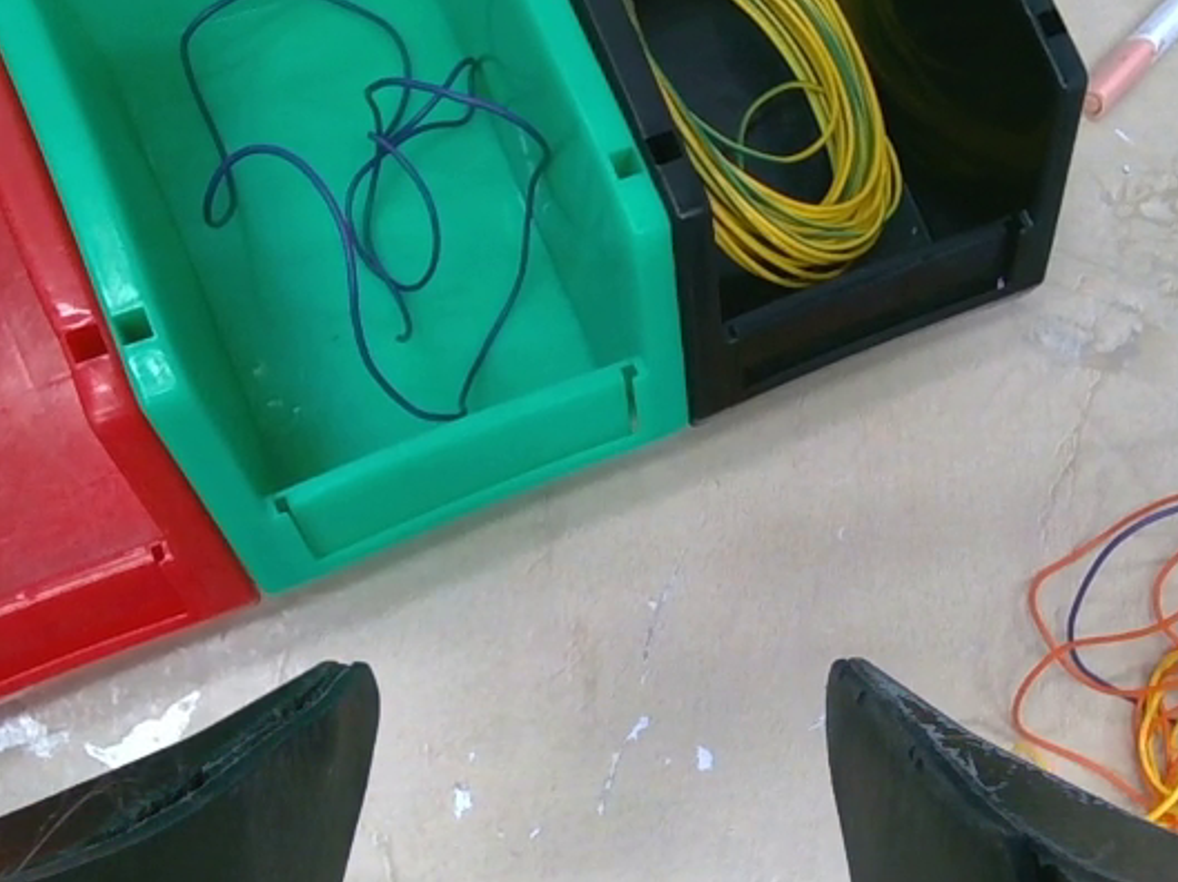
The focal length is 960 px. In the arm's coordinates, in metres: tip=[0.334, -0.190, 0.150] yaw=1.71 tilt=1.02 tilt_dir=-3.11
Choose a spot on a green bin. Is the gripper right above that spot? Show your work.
Green bin: pixel (589, 317)
Spot straight below the gripper: (536, 687)
Gap right in the picture ~ 0.011 m
Gap up in the picture ~ 0.106 m
Picture right, in the arm's axes = (cos(yaw), sin(yaw)) = (cos(1.71), sin(1.71)) = (-0.139, 0.990)
Picture up, in the arm's axes = (-sin(yaw), cos(yaw)) = (-0.990, -0.139)
Move = gap right * picture right + gap up * picture up = 0.011 * (-0.139, 0.990) + 0.106 * (-0.990, -0.139) = (-0.106, -0.004) m
New position = tip + move = (0.334, -0.190) + (-0.106, -0.004) = (0.228, -0.194) m
Distance to move = sqrt((-0.106)**2 + (-0.004)**2) = 0.106 m
Lined up (within 0.02 m)? 0.106 >= 0.02, so no
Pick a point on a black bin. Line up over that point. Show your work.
Black bin: pixel (976, 65)
Spot straight below the gripper: (536, 687)
Gap right in the picture ~ 0.114 m
Gap up in the picture ~ 0.173 m
Picture right, in the arm's axes = (cos(yaw), sin(yaw)) = (cos(1.71), sin(1.71)) = (-0.139, 0.990)
Picture up, in the arm's axes = (-sin(yaw), cos(yaw)) = (-0.990, -0.139)
Move = gap right * picture right + gap up * picture up = 0.114 * (-0.139, 0.990) + 0.173 * (-0.990, -0.139) = (-0.187, 0.089) m
New position = tip + move = (0.334, -0.190) + (-0.187, 0.089) = (0.147, -0.101) m
Distance to move = sqrt((-0.187)**2 + 0.089**2) = 0.207 m
Already lined up (within 0.02 m)? 0.207 >= 0.02, so no
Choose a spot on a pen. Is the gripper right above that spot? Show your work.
Pen: pixel (1121, 67)
Spot straight below the gripper: (536, 687)
Gap right in the picture ~ 0.194 m
Gap up in the picture ~ 0.213 m
Picture right, in the arm's axes = (cos(yaw), sin(yaw)) = (cos(1.71), sin(1.71)) = (-0.139, 0.990)
Picture up, in the arm's axes = (-sin(yaw), cos(yaw)) = (-0.990, -0.139)
Move = gap right * picture right + gap up * picture up = 0.194 * (-0.139, 0.990) + 0.213 * (-0.990, -0.139) = (-0.238, 0.162) m
New position = tip + move = (0.334, -0.190) + (-0.238, 0.162) = (0.096, -0.028) m
Distance to move = sqrt((-0.238)**2 + 0.162**2) = 0.288 m
Lined up (within 0.02 m)? 0.288 >= 0.02, so no
